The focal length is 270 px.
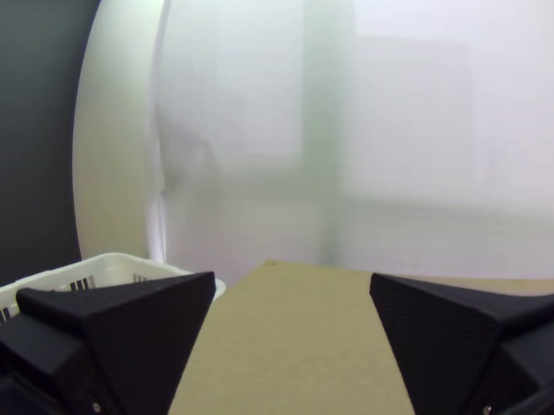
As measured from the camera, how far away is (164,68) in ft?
2.271

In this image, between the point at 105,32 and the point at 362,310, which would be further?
the point at 105,32

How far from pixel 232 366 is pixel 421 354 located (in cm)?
25.1

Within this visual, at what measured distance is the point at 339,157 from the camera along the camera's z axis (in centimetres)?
59.7

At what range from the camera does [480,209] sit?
0.493 m

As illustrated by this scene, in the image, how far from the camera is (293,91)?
1.957ft

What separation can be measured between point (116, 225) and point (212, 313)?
0.683 m

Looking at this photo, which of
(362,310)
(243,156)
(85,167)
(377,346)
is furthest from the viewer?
(85,167)

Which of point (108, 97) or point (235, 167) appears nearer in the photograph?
point (235, 167)

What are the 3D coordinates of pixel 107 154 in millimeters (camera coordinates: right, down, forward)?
(-616, -192, 808)

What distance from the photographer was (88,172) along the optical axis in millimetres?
865

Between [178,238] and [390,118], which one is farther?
[178,238]

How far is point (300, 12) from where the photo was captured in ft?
1.807

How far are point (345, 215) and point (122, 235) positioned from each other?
75.4cm

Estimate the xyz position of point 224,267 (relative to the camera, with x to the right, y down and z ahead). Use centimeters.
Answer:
(-15.0, 16.8, 72.8)

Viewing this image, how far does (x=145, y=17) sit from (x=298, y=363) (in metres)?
1.085

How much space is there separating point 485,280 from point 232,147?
2.230 ft

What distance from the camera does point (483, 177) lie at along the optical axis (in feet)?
1.584

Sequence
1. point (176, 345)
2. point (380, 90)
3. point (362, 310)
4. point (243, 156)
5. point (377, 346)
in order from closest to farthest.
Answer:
1. point (176, 345)
2. point (377, 346)
3. point (362, 310)
4. point (380, 90)
5. point (243, 156)

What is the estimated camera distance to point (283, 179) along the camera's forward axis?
64.3cm

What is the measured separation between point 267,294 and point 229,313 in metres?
0.086

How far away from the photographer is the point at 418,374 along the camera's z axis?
64 millimetres

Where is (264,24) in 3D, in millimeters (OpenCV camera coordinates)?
(-40, -487, 584)
